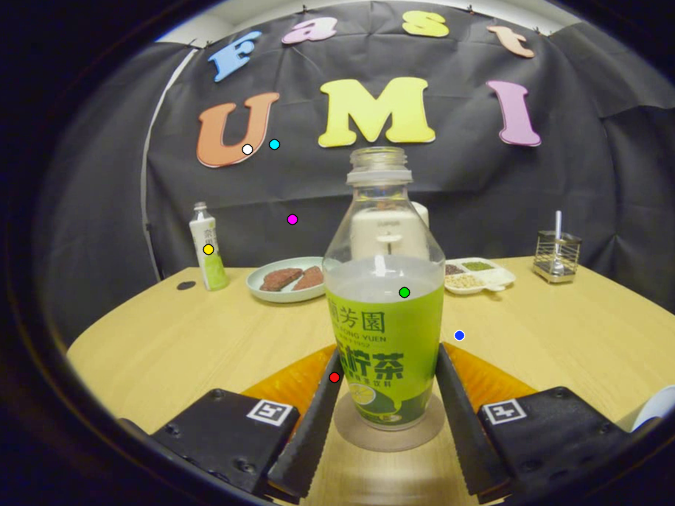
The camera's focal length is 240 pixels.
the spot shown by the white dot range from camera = 64 cm
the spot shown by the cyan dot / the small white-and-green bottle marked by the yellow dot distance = 41 cm
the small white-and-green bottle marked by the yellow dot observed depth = 46 cm
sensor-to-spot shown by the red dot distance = 11 cm
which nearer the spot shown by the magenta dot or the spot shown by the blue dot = The spot shown by the blue dot
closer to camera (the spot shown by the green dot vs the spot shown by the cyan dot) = The spot shown by the green dot
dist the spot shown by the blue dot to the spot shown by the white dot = 77 cm
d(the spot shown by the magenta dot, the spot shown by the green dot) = 61 cm
